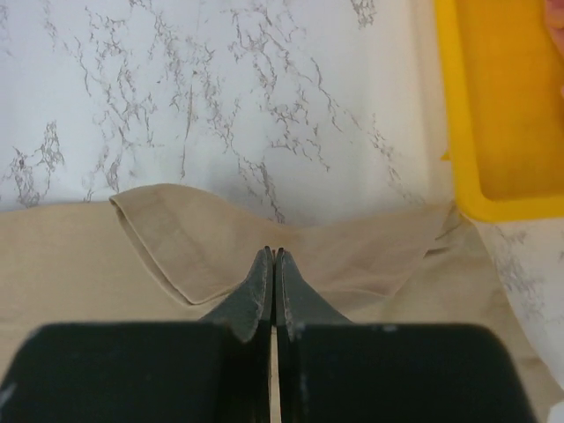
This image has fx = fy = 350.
(1) Which one is less deep in the scene, the surface at column 495, row 161 or the surface at column 95, row 349?
Solution: The surface at column 95, row 349 sits closer.
(2) At what distance from the camera does the surface at column 539, row 310 appear?
Solution: Roughly 9.1 inches.
(3) Work out how far the surface at column 161, row 158 is from the camera's viewpoint.
Solution: About 12.3 inches from the camera.
(4) Do you think the surface at column 534, row 241 or the surface at column 232, row 161 is closer to the camera?
Solution: The surface at column 534, row 241, it seems.
(5) Let me know whether the surface at column 210, row 230 is farther from the camera than 20 inches.
Solution: nope
